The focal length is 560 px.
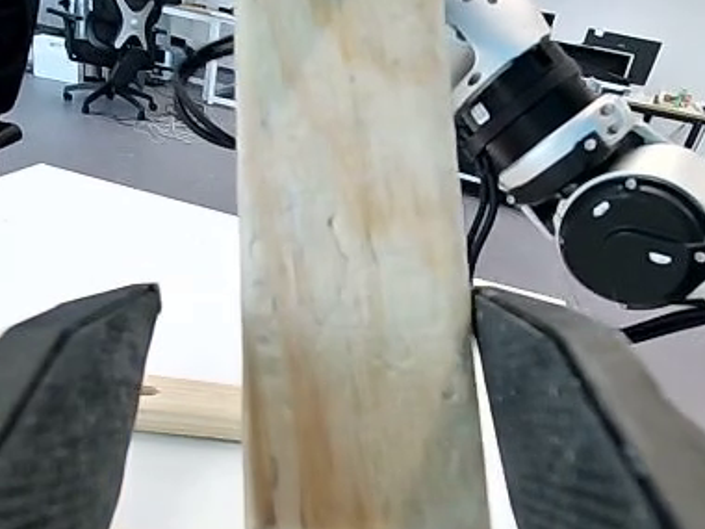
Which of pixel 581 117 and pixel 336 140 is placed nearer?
pixel 336 140

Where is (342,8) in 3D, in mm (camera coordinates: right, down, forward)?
(-2, -40, 87)

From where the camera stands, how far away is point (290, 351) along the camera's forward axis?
0.085 meters

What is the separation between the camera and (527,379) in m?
0.079

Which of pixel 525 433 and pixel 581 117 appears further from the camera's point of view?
pixel 581 117

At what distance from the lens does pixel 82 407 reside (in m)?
0.072

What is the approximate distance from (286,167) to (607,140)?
23.7 centimetres

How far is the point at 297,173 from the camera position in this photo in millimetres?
87

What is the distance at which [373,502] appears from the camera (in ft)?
0.276

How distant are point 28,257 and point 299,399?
528mm

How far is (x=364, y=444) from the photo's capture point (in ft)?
0.279

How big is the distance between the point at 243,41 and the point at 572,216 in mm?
231

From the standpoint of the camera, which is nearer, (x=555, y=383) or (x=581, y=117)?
(x=555, y=383)

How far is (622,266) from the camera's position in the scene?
28.1 cm

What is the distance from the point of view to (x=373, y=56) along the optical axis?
8.8cm

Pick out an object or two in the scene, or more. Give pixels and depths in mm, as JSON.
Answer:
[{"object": "leg", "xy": [357, 225], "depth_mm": 87}]

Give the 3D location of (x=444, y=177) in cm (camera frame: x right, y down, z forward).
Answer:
(1.4, -1.4, 8.9)

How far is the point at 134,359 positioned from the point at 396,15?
0.226 ft
